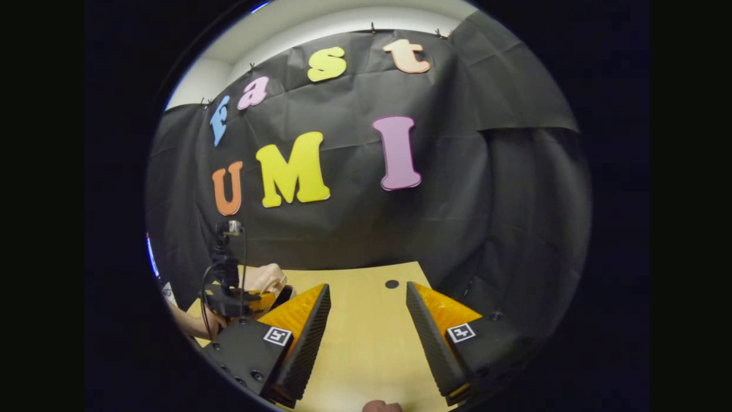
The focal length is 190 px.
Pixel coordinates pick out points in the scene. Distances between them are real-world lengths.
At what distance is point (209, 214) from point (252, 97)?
844mm

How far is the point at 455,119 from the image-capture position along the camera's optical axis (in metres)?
0.75

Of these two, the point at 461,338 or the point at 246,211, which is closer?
the point at 461,338

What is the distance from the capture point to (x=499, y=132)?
26.90 inches

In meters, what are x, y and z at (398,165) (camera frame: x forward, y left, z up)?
(0.784, -0.137, 0.195)

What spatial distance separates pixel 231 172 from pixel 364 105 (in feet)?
2.56

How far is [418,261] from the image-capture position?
0.88 meters

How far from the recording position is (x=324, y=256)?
0.90 m

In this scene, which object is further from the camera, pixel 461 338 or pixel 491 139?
pixel 491 139

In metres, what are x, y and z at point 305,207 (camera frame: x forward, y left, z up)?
(0.847, 0.273, -0.003)

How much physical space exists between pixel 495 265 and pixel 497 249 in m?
0.10

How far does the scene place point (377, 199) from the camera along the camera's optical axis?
2.688 feet

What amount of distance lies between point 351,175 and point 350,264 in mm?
478

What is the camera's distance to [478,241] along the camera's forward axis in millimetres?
852

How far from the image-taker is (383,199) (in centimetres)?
82.0

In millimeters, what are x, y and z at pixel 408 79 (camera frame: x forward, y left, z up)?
(706, -196, 673)

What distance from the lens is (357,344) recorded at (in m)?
0.43

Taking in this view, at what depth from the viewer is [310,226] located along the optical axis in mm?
859

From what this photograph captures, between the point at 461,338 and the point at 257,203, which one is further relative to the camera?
the point at 257,203

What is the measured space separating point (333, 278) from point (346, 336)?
0.39 metres

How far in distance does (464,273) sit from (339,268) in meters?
0.68
